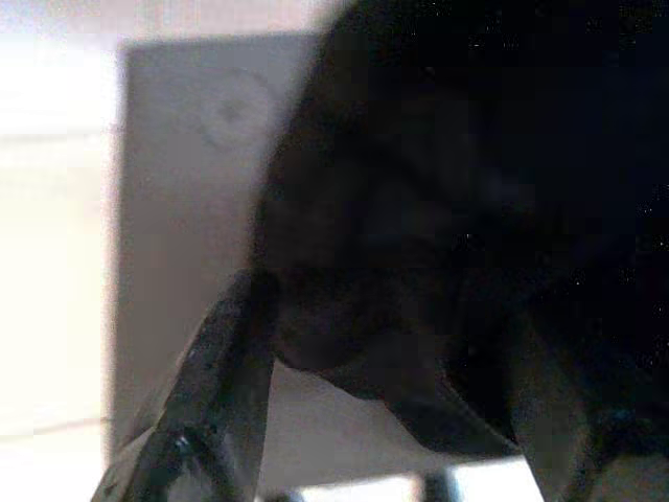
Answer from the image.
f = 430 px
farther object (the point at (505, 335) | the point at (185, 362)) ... point at (505, 335)
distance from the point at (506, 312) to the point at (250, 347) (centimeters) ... 4.9
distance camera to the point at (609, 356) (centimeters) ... 6.4
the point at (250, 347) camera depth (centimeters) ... 7.0
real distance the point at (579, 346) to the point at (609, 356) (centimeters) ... 0.6
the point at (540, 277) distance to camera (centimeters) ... 7.6
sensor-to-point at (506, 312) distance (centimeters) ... 8.2
